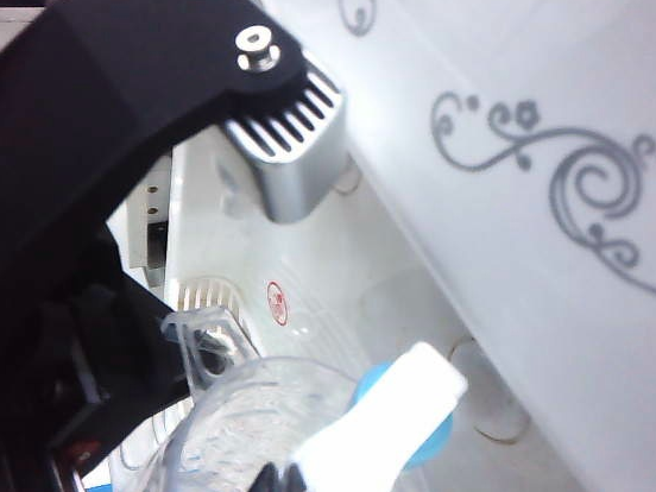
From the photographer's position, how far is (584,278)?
0.08 metres

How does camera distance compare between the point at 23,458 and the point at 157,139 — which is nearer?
the point at 157,139

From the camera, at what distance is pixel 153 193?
49.2 cm

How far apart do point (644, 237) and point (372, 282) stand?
0.14m

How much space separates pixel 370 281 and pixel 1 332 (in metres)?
0.13

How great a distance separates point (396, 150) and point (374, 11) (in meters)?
0.03

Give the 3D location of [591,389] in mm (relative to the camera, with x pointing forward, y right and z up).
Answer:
(84, 41, -22)

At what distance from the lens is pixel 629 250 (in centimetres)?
7.4

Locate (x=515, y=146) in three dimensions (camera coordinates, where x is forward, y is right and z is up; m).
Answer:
(0.087, 0.030, 0.016)

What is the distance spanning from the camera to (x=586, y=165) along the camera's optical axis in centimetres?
7.7

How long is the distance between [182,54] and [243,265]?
0.823 ft

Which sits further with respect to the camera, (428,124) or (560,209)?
(428,124)

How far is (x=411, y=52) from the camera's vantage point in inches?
4.07

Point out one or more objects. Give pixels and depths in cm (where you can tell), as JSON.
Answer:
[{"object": "plastic mug", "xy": [226, 445]}, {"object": "cold water outlet", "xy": [429, 442]}, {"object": "vertical switch", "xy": [385, 431], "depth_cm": 10.0}]

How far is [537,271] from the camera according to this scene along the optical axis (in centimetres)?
8.8

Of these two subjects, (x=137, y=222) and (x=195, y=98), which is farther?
(x=137, y=222)

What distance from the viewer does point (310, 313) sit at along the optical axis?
0.27 meters

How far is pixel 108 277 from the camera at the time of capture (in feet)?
0.48
